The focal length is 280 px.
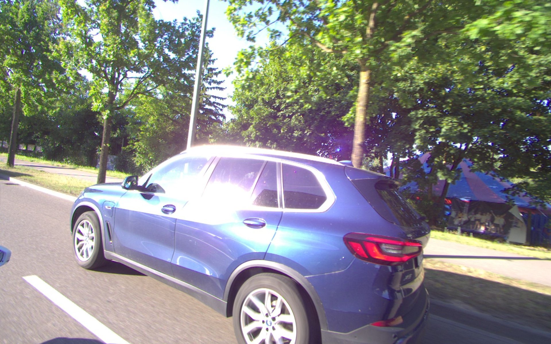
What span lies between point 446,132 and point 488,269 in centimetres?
624

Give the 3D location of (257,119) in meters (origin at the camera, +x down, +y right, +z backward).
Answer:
(-3.59, -1.18, -17.41)

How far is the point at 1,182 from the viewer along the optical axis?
37.3 ft

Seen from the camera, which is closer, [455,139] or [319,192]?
[319,192]

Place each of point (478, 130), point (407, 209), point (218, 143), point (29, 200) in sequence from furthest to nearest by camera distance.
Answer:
point (218, 143), point (478, 130), point (29, 200), point (407, 209)

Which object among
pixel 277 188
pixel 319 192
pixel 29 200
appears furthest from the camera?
pixel 29 200

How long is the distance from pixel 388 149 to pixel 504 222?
8.14 metres

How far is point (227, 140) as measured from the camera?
20.6 m

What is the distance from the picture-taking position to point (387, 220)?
2004mm

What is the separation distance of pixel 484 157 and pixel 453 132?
304 cm

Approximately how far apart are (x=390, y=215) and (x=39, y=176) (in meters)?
17.4

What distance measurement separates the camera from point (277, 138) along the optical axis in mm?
16188

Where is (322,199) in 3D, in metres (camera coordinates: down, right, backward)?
(0.15, 0.36, -2.24)

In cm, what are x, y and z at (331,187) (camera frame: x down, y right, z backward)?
(6, 44, -230)

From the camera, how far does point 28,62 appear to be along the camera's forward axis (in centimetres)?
1506

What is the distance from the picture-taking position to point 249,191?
296 centimetres

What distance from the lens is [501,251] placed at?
8.03m

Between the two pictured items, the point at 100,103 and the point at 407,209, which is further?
the point at 100,103

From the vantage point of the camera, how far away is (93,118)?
3000 cm

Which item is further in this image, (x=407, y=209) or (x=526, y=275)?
(x=526, y=275)

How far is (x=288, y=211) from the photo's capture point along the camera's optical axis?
247 centimetres

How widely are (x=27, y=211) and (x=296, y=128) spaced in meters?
11.8

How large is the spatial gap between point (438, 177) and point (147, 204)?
1315 cm
